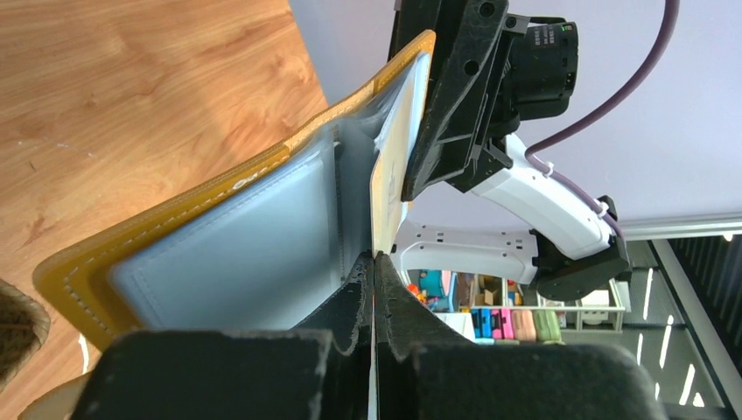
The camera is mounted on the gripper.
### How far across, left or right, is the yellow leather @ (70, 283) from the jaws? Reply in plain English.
5.8 cm to the left, approximately.

